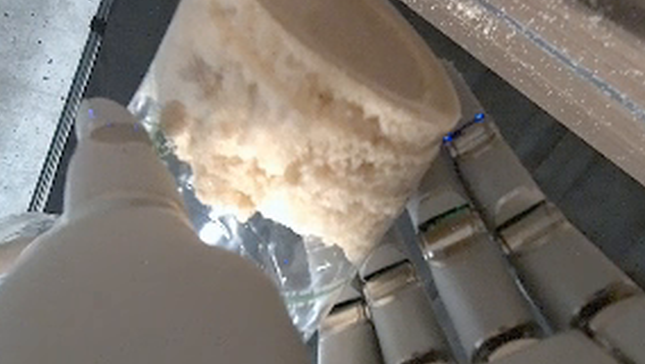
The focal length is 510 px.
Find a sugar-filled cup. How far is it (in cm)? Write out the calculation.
Position in the image: (298, 87)
Edge pixels: (171, 26), (403, 209)
Apparent size = sqrt((403 - 171)**2 + (209 - 26)**2) = 295 px
Physical size ~ 5.9 cm
Depth = focal length * physical size / apparent size = 510 * 5.9 / 295 = 10.2 cm
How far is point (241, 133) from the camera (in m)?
0.099
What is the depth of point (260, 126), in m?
0.098
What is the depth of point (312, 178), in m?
0.102
